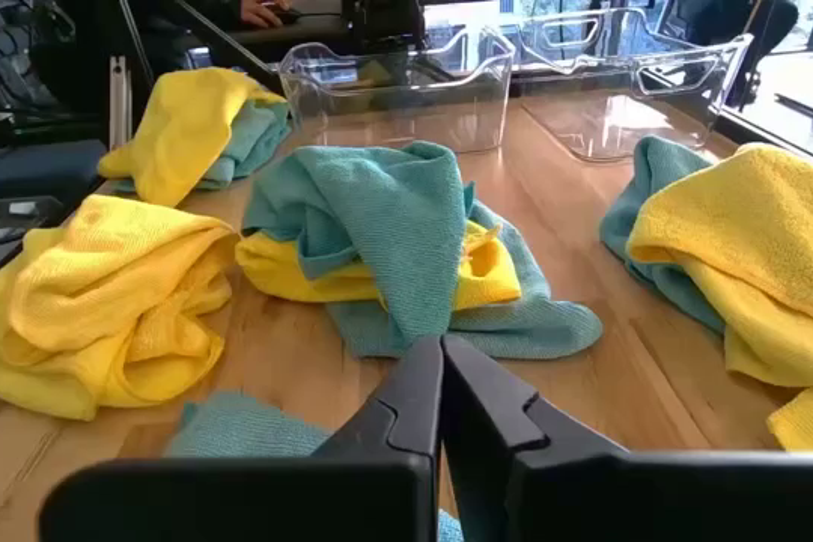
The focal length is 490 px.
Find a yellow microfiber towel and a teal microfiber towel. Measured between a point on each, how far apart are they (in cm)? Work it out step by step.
Yellow microfiber towel: at (199, 97), depth ≈ 53.8 cm
Teal microfiber towel: at (664, 160), depth ≈ 37.5 cm
Gap in the image plane ≈ 43.9 cm
Depth gap = 53.8 − 37.5 = 16.3 cm
Distance = √(gap in the image plane² + depth gap²) = √(43.9² + 16.3²) = 46.8 cm
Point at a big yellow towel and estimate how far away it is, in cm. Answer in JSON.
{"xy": [487, 285], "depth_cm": 28.1}
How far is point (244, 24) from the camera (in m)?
1.055
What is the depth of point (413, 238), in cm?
28.5
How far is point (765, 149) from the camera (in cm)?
30.5
